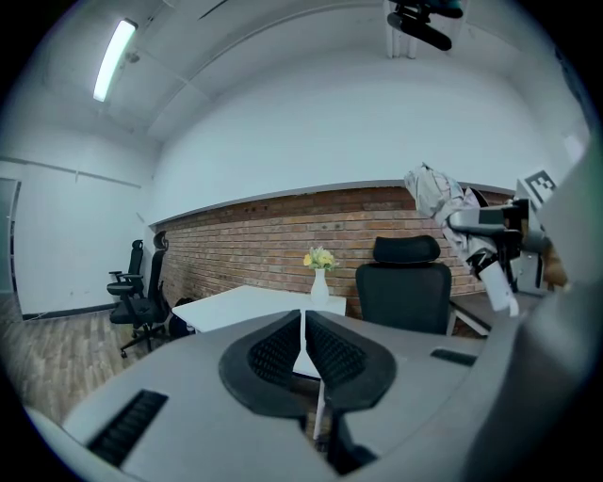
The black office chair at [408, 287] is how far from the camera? 582 millimetres
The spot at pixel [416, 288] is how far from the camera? 564 millimetres
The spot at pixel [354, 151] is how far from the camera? 714 millimetres
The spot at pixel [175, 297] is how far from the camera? 1587 millimetres
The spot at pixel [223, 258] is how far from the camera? 1206 millimetres
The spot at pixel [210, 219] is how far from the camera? 1298 millimetres
